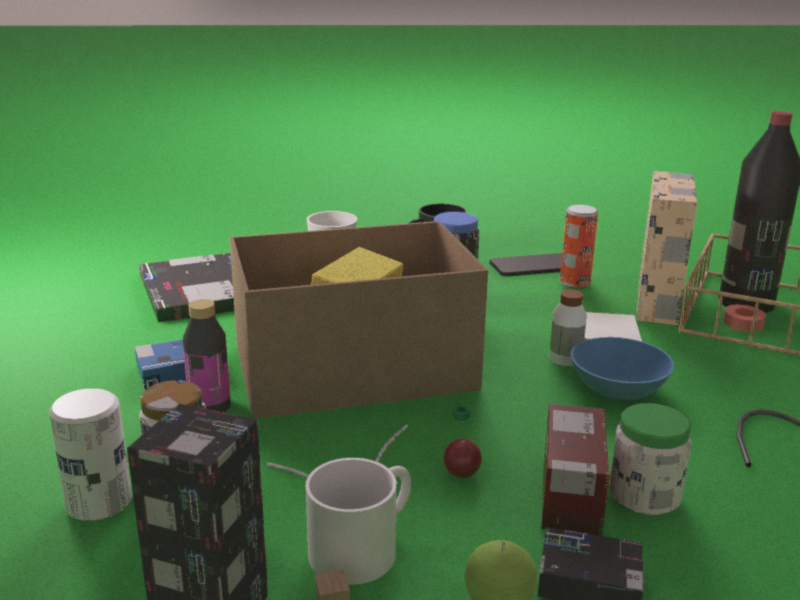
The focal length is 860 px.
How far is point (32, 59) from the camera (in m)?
3.813
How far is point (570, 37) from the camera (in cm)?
484.4
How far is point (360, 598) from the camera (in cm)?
78.3
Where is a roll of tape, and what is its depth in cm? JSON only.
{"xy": [743, 318], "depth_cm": 131.3}
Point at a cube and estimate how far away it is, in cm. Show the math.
Position in the image: (332, 586)
Edge pixels: (315, 585), (347, 585)
Size in the image = 347 - 315 = 32 px
True size ≈ 2.8 cm
Distance = focal length * true size / size in the image = 860 * 2.8 / 32 = 75.2 cm
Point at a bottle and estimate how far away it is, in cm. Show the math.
Position in the image: (762, 216)
Edge pixels: (749, 296), (781, 111)
Size in the image = sqrt((781 - 749)^2 + (296 - 111)^2) = 188 px
True size ≈ 28.8 cm
Distance = focal length * true size / size in the image = 860 * 28.8 / 188 = 131.7 cm
